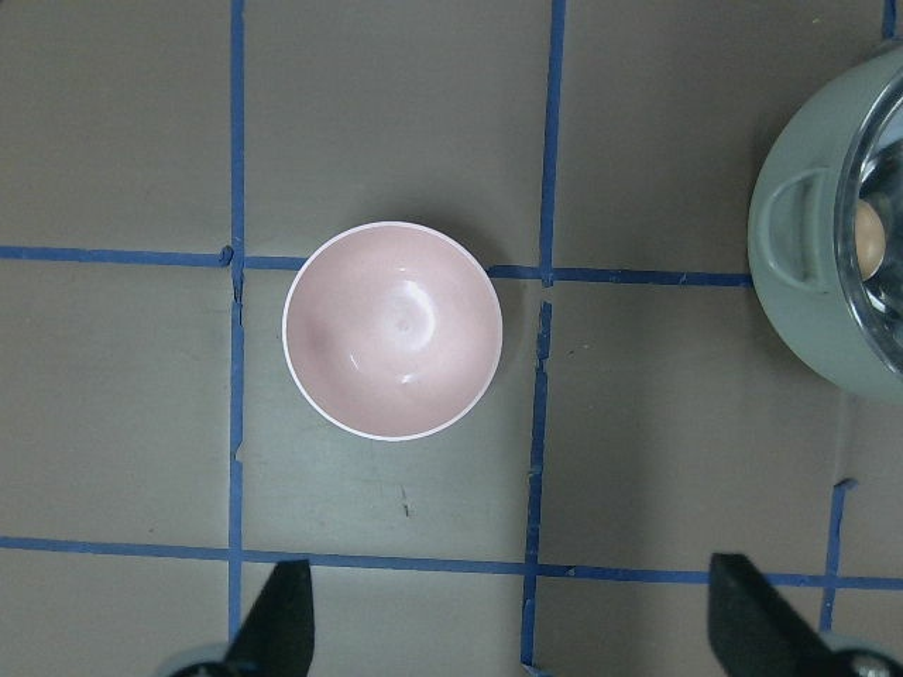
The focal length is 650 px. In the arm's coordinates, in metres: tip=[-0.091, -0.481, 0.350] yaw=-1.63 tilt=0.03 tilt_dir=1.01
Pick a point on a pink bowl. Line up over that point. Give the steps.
Pink bowl: at (392, 316)
Going straight down, the gripper lands at: (485, 387)
Gap right in the picture: about -0.070 m
Gap up in the picture: about 0.045 m
Picture right, in the arm's axes = (cos(yaw), sin(yaw)) = (cos(-1.63), sin(-1.63)) = (-0.059, -0.998)
Picture up, in the arm's axes = (-sin(yaw), cos(yaw)) = (0.998, -0.059)
Move = gap right * picture right + gap up * picture up = -0.070 * (-0.059, -0.998) + 0.045 * (0.998, -0.059) = (0.049, 0.067) m
New position = tip + move = (-0.091, -0.481) + (0.049, 0.067) = (-0.042, -0.414) m
Distance to move = sqrt(0.049^2 + 0.067^2) = 0.083 m
Lined up to begin with (within 0.02 m)? 0.083 >= 0.02, so no
